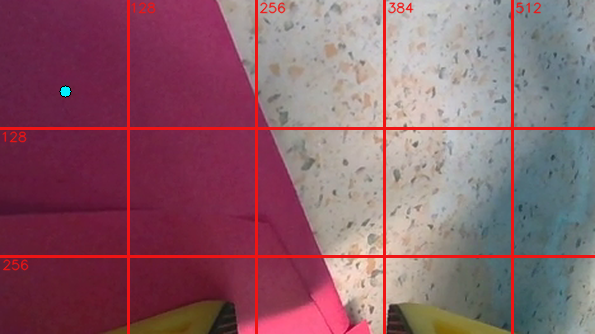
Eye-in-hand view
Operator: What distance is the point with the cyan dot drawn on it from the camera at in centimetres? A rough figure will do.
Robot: around 7 cm
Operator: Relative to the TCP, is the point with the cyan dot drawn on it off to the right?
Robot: no
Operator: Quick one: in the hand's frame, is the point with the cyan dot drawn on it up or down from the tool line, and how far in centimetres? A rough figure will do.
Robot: 5 cm up
